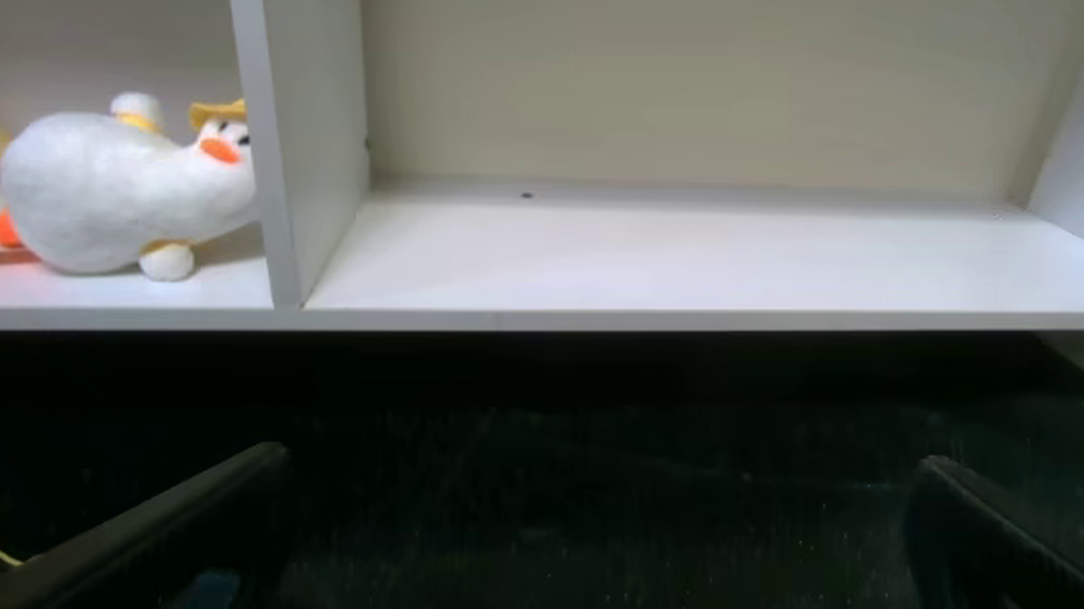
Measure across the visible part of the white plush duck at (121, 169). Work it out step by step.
Physical span ~ 8.9 cm
Edges: (114, 270), (128, 93)
Span in the image = sqrt((128 - 114)**2 + (270 - 93)**2) = 178 px
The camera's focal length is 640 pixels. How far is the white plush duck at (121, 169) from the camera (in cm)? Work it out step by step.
Distance = focal length * physical span / span in the image = 640 * 8.9 / 178 = 32.0 cm
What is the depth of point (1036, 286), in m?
0.39
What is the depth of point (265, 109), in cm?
26.0
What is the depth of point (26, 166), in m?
0.29
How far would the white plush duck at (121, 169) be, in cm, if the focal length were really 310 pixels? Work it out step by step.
Distance = focal length * physical span / span in the image = 310 * 8.9 / 178 = 15.5 cm
